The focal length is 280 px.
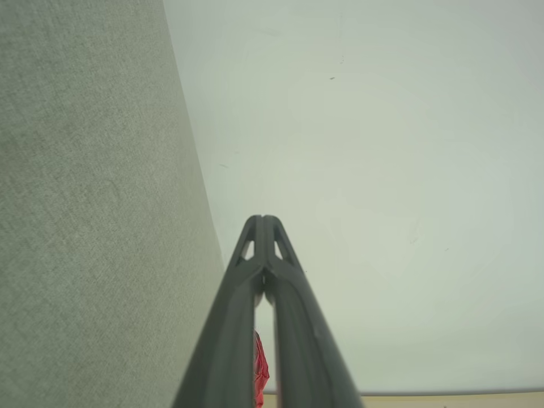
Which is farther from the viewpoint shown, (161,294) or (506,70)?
(506,70)

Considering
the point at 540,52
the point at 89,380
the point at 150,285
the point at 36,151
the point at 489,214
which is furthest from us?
the point at 489,214

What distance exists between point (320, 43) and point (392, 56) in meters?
0.139

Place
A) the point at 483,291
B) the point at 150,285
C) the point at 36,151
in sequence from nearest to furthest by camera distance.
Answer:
the point at 36,151 → the point at 150,285 → the point at 483,291

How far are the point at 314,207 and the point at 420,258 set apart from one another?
11.67 inches

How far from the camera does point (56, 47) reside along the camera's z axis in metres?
0.151

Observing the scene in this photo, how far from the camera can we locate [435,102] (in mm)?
536

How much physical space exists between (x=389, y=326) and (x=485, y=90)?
25.94 inches

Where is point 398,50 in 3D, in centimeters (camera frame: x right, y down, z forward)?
(23.2, -28.3, 52.9)

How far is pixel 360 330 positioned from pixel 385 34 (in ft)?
2.533

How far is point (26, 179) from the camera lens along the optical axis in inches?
5.13

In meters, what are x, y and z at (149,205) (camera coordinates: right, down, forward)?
(-0.118, 0.002, 0.258)

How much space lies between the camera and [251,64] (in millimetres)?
539

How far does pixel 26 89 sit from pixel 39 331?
12.9 cm

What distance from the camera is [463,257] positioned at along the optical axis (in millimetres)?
701

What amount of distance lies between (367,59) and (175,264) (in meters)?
0.512

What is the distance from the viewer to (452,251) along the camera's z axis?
0.693 metres

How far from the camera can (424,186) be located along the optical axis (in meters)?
0.616

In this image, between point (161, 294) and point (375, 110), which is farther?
point (375, 110)

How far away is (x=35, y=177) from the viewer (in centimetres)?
13.5

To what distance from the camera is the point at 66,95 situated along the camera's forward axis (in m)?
0.157

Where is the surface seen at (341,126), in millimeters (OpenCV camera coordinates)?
(149, -167, 609)
